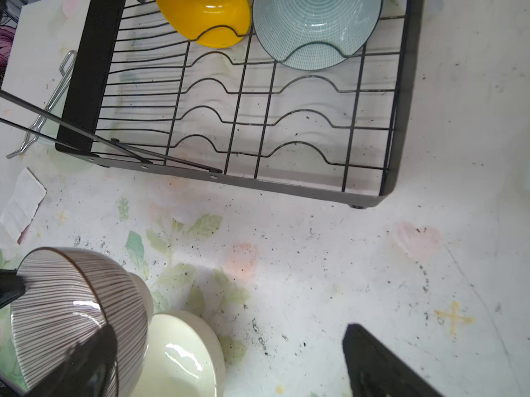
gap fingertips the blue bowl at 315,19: 12.0 inches
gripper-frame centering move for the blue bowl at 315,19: right by 3.8 inches, up by 5.5 inches
